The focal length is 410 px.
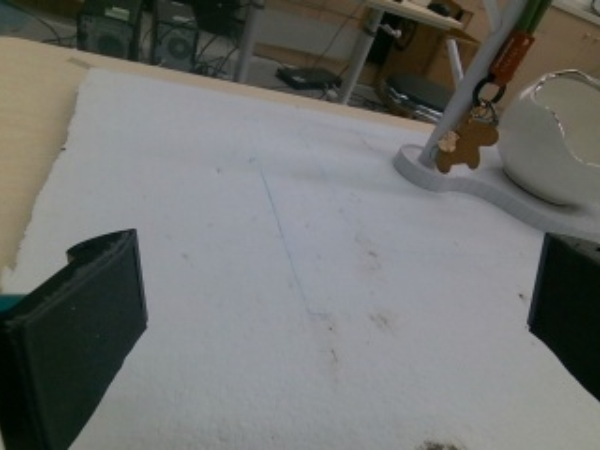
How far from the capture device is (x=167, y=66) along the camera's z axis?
1.55m

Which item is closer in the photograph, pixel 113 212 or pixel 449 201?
pixel 113 212

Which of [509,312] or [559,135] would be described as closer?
[509,312]

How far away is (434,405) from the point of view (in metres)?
0.20

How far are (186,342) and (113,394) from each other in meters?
0.04

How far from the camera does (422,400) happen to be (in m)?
0.20

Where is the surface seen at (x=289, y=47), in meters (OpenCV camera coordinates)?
(-0.049, -0.831, 1.903)

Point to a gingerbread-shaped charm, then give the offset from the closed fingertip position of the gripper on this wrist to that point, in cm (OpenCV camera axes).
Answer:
[465, 145], offset (13.3, -7.5, 23.4)

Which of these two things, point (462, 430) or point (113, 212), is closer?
point (462, 430)

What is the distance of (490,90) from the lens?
325 mm

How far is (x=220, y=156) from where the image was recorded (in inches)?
11.97

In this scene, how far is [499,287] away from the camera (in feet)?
0.95

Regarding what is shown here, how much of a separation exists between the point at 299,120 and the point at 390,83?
107.2 cm

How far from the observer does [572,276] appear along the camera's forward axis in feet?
0.27

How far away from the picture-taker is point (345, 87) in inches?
83.36

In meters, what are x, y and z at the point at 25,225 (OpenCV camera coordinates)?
(-0.153, 0.001, 0.224)

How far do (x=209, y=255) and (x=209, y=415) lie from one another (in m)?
0.09

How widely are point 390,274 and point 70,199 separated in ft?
0.64
